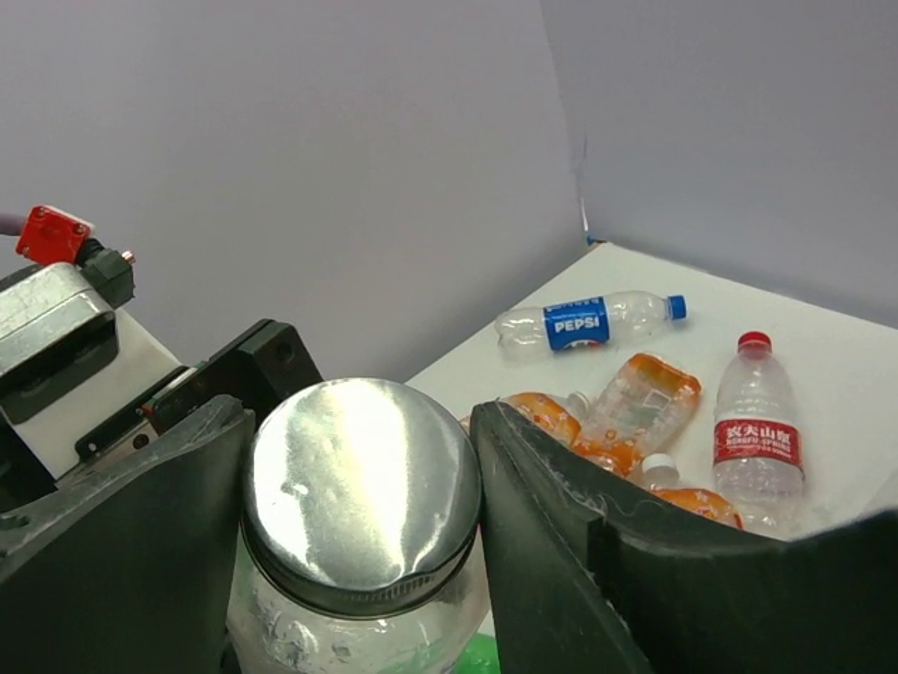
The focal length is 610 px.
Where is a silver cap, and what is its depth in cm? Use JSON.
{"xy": [362, 476], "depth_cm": 12.1}
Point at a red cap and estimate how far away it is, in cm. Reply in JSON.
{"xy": [755, 337], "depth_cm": 65.7}
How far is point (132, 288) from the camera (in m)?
0.201
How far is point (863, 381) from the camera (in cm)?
61.4
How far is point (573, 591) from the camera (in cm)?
7.6
